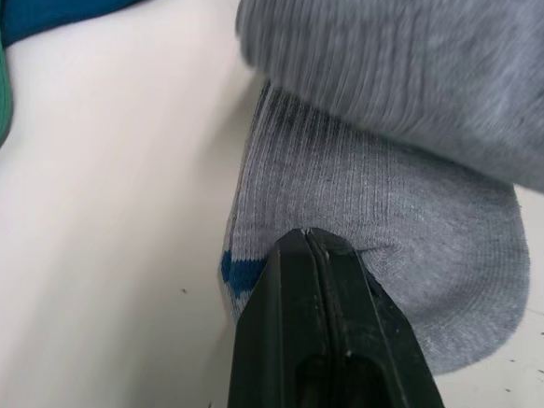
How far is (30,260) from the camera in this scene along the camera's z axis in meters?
0.108

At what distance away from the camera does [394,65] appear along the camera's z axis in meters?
0.063

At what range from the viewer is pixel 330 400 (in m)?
0.056

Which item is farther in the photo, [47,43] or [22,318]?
[47,43]

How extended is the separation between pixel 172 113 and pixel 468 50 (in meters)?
0.097

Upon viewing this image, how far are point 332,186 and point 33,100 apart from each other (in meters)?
0.115

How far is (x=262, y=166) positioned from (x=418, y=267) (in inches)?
1.95

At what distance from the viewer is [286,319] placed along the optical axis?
60 mm

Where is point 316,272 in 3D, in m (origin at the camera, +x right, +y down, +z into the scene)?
(0.009, 0.013, 0.071)

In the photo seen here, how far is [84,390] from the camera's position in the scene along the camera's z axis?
0.093m

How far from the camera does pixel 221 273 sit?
103 millimetres

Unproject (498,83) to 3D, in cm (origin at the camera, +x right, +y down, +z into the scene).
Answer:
(4.3, -2.3, 6.9)

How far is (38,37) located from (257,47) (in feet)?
0.428

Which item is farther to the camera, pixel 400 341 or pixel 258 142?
pixel 258 142

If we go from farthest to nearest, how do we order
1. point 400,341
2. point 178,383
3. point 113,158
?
point 113,158, point 178,383, point 400,341

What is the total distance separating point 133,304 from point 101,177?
44mm

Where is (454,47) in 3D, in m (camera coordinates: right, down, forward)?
(0.032, -0.027, 0.063)

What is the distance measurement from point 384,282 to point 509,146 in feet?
0.140

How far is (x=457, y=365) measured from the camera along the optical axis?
89 millimetres

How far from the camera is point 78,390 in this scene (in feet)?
0.306

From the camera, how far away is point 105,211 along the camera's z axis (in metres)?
0.115

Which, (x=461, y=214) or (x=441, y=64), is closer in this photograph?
(x=441, y=64)

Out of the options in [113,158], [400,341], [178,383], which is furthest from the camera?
[113,158]
